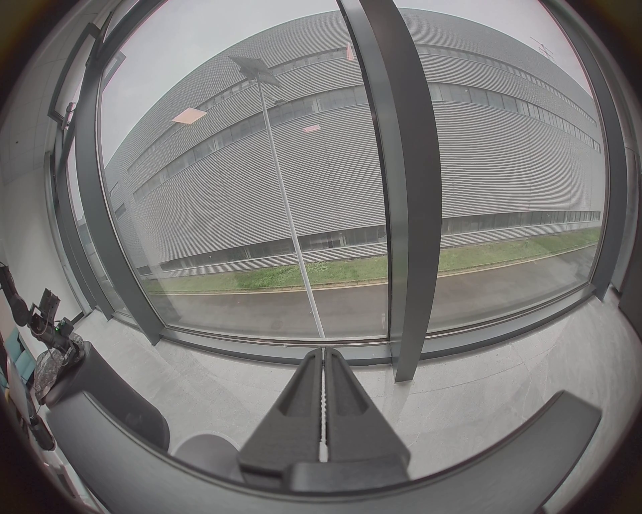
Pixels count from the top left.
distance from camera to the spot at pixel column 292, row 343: 0.709 m
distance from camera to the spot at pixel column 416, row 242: 0.294 m
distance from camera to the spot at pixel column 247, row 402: 0.540 m
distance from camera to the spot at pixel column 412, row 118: 0.204 m
